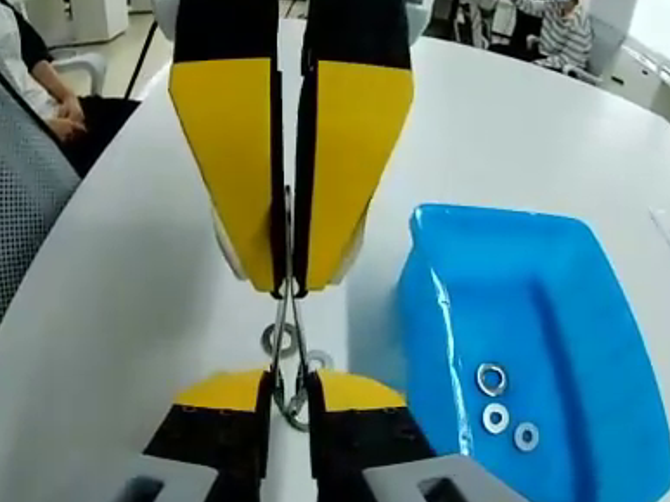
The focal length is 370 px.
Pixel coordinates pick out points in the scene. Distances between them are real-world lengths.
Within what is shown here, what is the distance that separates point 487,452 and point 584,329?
0.300 ft

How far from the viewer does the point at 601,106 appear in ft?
1.76

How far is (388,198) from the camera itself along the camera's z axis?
25.6 cm

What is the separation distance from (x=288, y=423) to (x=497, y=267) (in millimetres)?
146

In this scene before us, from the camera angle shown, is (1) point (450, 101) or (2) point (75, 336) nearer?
(2) point (75, 336)

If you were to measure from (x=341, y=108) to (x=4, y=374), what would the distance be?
0.664 feet

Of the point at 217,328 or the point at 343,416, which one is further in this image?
the point at 217,328

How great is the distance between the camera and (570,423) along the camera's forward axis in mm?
154

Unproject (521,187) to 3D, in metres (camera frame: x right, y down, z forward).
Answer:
(0.169, -0.051, 0.294)

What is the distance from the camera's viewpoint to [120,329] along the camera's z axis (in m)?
0.16

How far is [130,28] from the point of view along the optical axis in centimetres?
259.1

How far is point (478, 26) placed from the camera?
70.96 inches

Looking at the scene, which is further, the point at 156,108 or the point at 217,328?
the point at 156,108

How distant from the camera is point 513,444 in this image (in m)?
0.15

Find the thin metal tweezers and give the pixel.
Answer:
(288,305)

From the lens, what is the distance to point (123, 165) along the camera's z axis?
0.24 m

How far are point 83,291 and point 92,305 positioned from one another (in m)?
0.01

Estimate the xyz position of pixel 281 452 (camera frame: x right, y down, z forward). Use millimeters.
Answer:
(-20, 87, 139)
